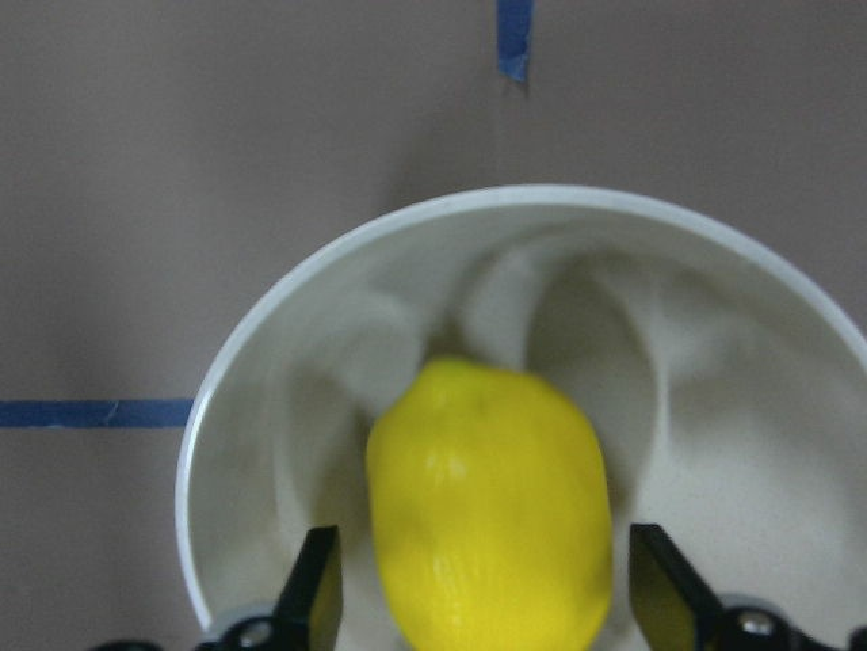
Q: What distance is the bowl located at (714, 369) from the camera at, in centimeters? Format: JSON
A: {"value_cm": 17.9}
Q: What distance is the lemon located at (492, 518) from the camera at, in centimeters? Format: JSON
A: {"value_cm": 13.7}
Q: I'm aiming for the bowl located at (714, 369): left or right from here? Format: JSON
A: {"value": "right"}
